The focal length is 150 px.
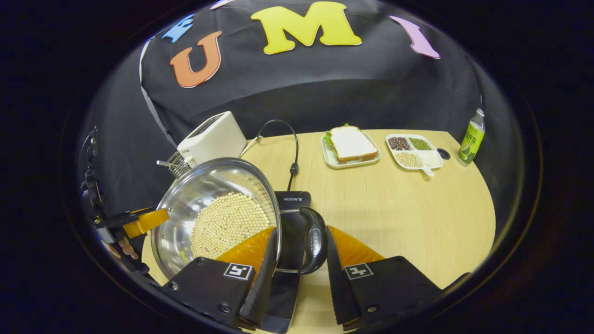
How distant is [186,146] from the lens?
0.32 meters

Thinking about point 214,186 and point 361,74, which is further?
point 361,74

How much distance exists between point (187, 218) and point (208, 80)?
0.61 m

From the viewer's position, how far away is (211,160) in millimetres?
242

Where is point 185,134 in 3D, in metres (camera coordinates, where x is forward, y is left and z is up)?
(0.652, 0.642, 0.236)

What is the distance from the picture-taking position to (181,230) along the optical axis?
21.7cm

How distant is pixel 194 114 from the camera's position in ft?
1.84

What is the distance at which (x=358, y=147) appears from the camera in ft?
1.19

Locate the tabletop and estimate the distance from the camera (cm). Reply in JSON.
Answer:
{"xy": [394, 204], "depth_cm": 26.1}

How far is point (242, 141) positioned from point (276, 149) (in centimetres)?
14.3

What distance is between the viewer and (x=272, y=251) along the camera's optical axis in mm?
106

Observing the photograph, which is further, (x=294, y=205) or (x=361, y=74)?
(x=361, y=74)

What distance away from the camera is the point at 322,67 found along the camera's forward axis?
1.346 ft

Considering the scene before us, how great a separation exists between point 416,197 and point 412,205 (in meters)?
0.03

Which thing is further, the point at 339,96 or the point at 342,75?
the point at 339,96

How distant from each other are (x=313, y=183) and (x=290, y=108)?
37.7 centimetres

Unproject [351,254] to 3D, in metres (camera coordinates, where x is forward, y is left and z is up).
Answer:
(0.088, -0.039, -0.069)

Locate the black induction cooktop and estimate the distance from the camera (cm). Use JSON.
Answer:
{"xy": [290, 204], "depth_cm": 25.9}

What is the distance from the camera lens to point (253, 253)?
0.10 m
